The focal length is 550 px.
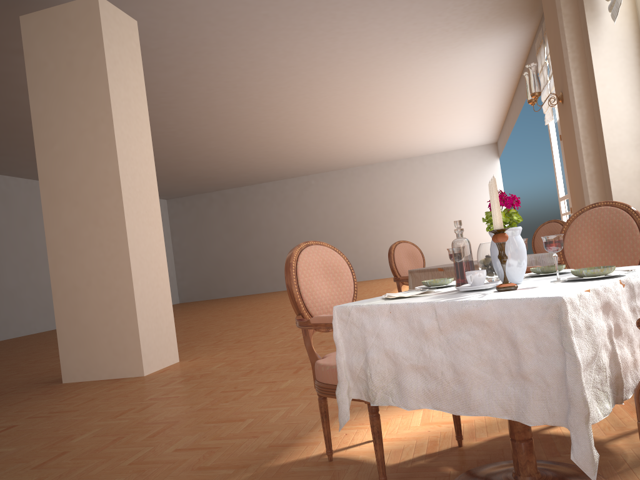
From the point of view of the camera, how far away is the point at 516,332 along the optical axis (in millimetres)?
1343

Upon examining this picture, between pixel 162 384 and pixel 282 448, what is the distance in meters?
2.32

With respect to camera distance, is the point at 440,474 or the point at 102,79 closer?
the point at 440,474

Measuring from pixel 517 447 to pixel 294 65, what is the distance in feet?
26.2

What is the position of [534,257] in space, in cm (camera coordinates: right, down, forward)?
(154, 8, 398)

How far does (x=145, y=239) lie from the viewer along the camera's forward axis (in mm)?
5450

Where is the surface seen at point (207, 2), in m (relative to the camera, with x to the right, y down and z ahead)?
(-1.30, -2.84, 6.44)

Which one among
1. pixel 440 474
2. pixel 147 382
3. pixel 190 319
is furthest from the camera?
pixel 190 319

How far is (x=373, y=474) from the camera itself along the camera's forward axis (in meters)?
2.11

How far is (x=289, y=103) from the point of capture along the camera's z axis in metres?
10.9

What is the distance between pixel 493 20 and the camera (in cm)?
810

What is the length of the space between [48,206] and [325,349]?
9.89ft

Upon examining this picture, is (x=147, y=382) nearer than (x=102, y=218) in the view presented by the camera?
Yes

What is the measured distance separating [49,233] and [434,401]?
15.9 ft

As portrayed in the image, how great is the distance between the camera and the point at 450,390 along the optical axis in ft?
4.94

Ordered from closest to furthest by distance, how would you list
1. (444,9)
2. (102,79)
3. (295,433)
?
(295,433), (102,79), (444,9)

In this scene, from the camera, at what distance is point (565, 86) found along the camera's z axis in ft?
14.9

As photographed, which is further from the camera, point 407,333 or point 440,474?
point 440,474

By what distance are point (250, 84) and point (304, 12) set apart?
2.60 metres

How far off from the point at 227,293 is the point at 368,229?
580 cm

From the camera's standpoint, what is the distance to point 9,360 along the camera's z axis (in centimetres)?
813

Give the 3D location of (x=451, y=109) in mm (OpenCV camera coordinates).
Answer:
(3089, -3232, 13011)

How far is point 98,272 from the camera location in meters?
5.24
